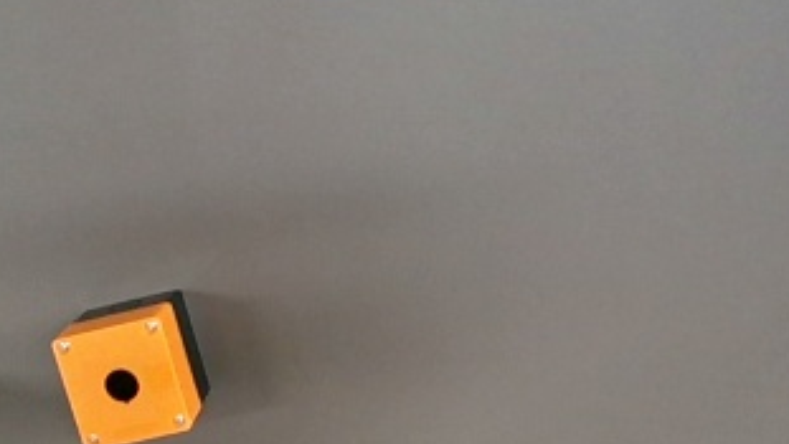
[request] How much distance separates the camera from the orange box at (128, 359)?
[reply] approx. 24.4 in
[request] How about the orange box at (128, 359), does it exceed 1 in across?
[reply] yes
